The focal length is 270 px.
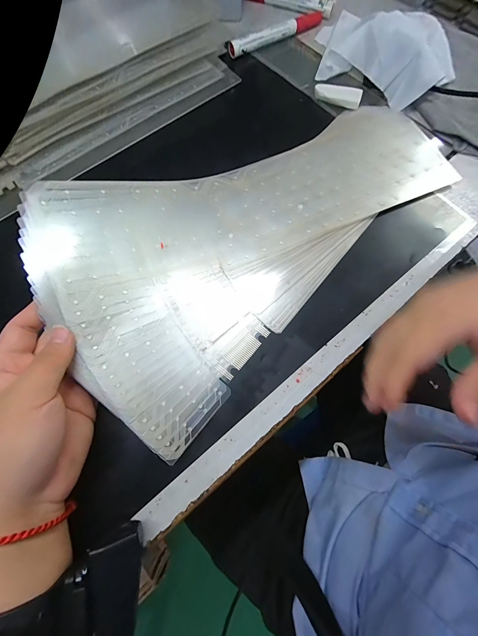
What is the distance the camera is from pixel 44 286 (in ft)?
0.678

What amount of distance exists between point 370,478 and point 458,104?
0.457 meters

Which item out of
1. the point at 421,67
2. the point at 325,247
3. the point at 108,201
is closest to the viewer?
the point at 108,201

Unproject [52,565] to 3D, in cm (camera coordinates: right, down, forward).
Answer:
(-11.2, 14.9, 16.5)

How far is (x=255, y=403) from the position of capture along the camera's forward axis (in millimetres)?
234

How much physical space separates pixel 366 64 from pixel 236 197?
240 millimetres

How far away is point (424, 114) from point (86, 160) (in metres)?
0.406

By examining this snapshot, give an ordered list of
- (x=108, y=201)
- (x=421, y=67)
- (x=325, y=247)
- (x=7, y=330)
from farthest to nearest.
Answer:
1. (x=421, y=67)
2. (x=325, y=247)
3. (x=108, y=201)
4. (x=7, y=330)

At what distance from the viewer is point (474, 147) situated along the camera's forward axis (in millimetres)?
315

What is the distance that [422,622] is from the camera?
0.541 feet

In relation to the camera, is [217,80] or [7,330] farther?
[217,80]

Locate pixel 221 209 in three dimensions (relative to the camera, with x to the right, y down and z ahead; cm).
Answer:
(-1.8, -11.3, 28.6)

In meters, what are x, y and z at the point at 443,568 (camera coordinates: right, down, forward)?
(0.140, 0.172, 0.188)

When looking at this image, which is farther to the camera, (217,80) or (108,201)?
(217,80)

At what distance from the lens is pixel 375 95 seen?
0.344 meters

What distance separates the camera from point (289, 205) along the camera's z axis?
28.5cm

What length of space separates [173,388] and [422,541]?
24.1 centimetres

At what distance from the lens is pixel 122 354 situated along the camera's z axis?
0.724ft

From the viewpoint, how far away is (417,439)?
14.87 inches

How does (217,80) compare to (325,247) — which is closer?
(325,247)

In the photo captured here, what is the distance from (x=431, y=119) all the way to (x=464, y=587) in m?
0.447

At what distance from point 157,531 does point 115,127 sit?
0.407 meters

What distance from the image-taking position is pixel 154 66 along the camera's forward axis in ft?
0.992
